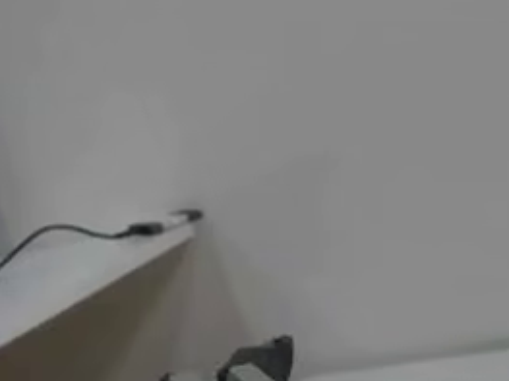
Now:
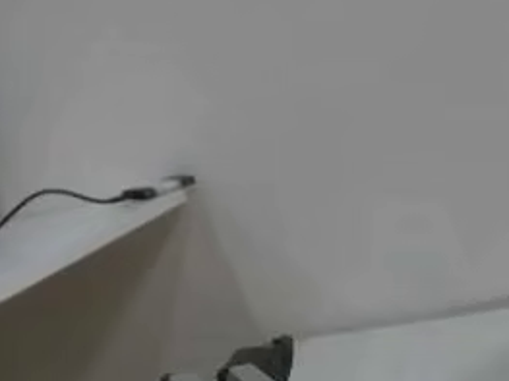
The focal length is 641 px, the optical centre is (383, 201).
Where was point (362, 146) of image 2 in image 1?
[372, 182]
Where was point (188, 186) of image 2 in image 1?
[196, 220]
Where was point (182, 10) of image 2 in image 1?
[193, 45]
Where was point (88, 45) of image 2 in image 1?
[98, 79]
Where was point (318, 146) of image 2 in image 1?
[327, 181]
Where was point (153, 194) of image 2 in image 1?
[160, 229]
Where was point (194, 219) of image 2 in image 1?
[201, 254]
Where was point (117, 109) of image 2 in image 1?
[126, 142]
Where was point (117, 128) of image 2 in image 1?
[125, 161]
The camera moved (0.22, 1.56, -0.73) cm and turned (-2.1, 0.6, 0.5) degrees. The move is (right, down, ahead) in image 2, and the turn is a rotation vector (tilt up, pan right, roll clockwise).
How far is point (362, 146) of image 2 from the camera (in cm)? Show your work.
In image 1: (372, 182)
Lens distortion: small
With the camera's turn undone = (372, 182) rotated by (2.1, -0.6, -0.5) degrees = (365, 159)
Parallax in y = 159 - 146 = 13 px
Pixels from centre = 159 - 201 = -42 px
Depth = (focal length × move down - pixels from centre × move ahead) / parallax = (641 × 1.56 - (-42) × (-0.73)) / 13 = (999.96 - 30.66) / 13 = 969.3 / 13 = 74.6 cm
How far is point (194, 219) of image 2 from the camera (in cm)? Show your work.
In image 1: (201, 254)
Lens distortion: small
With the camera's turn undone = (201, 254) rotated by (2.1, -0.6, -0.5) degrees = (195, 232)
Parallax in y = 232 - 219 = 13 px
Pixels from centre = 232 - 201 = 31 px
Depth = (focal length × move down - pixels from centre × move ahead) / parallax = (641 × 1.56 - 31 × (-0.73)) / 13 = (999.96 - (-22.63)) / 13 = 1022.59 / 13 = 78.7 cm
